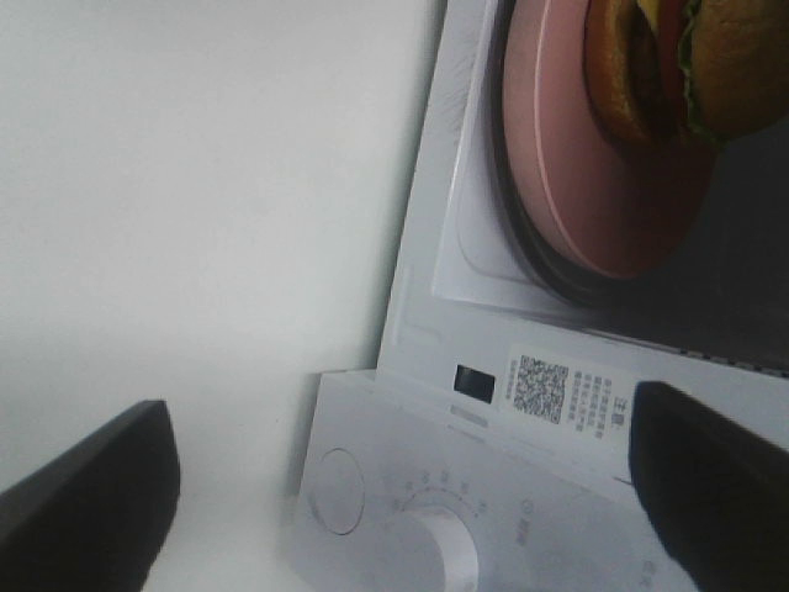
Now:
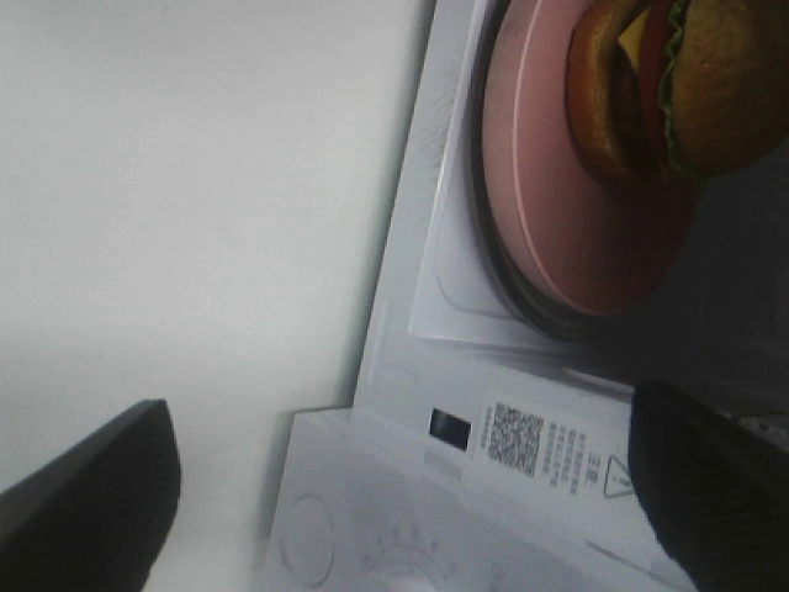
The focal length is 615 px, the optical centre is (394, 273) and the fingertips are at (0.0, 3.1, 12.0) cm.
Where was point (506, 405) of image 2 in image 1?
[530, 357]
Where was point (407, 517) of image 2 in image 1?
[436, 463]
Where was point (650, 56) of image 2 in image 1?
[669, 17]
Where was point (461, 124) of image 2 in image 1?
[480, 89]
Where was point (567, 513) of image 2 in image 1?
[594, 454]
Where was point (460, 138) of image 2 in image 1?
[480, 103]
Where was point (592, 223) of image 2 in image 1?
[609, 191]
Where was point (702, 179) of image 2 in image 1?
[720, 142]
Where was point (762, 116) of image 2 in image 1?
[781, 75]
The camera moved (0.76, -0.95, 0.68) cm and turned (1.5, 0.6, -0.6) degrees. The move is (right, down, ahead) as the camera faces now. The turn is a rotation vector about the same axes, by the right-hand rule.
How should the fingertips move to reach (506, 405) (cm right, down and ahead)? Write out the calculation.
Same point in image 1: (530, 357)
Lens distortion: small
Without the rotation = (530, 357) rotated by (-1.5, -0.6, 0.6) degrees = (523, 375)
Shift in y = 375 - 405 = -30 px
Pixels from centre = 375 - 273 = 102 px
Depth = (focal length · move down - pixels from centre · move ahead) / shift = (615 · (-0.95) - 102 · 0.68) / (-30) = (-584.25 - 69.36) / (-30) = -653.61 / (-30) = 21.8 cm
Right of the camera = (x - centre x) · depth / focal length = (506 - 394) · 21.8 / 615 = 4.0 cm
Down from the camera = (y - centre y) · depth / focal length = (405 - 273) · 21.8 / 615 = 4.7 cm
From the fingertips = (right, down, depth) - fingertips = (4.0, 4.7, 21.8) - (0.0, 3.1, 12.0) = (4.0, 1.6, 9.8) cm
Would closing now pinch that exact spot? no
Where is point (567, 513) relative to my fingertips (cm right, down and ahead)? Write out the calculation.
Same point in image 1: (594, 454)
Lens distortion: small
Without the rotation = (594, 454) rotated by (-1.5, -0.6, 0.6) degrees = (586, 473)
Shift in y = 473 - 513 = -40 px
Pixels from centre = 473 - 273 = 200 px
Depth = (focal length · move down - pixels from centre · move ahead) / shift = (615 · (-0.95) - 200 · 0.68) / (-40) = (-584.25 - 136) / (-40) = -720.25 / (-40) = 18.0 cm
Right of the camera = (x - centre x) · depth / focal length = (567 - 394) · 18.0 / 615 = 5.1 cm
Down from the camera = (y - centre y) · depth / focal length = (513 - 273) · 18.0 / 615 = 7.0 cm
From the fingertips = (right, down, depth) - fingertips = (5.1, 7.0, 18.0) - (0.0, 3.1, 12.0) = (5.1, 3.9, 6.0) cm
Would closing now pinch that exact spot? no
